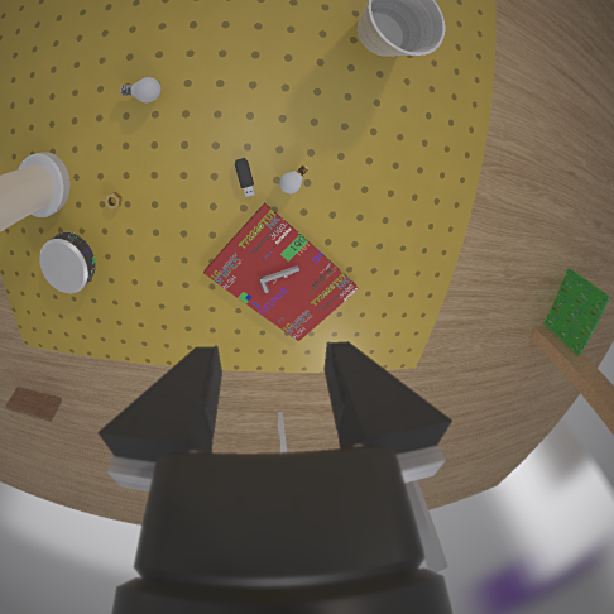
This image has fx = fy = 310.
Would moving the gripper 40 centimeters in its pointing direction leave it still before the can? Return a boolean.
false
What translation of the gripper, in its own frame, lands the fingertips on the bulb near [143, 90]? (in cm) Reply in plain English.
13.6 centimeters left, 12.7 centimeters up and 26.0 centimeters forward from the fingertips.
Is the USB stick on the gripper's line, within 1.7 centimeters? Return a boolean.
false
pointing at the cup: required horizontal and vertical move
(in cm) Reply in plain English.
The move is 16.4 centimeters right and 22.8 centimeters up.
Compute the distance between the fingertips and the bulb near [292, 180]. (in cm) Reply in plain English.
27.4 centimeters.
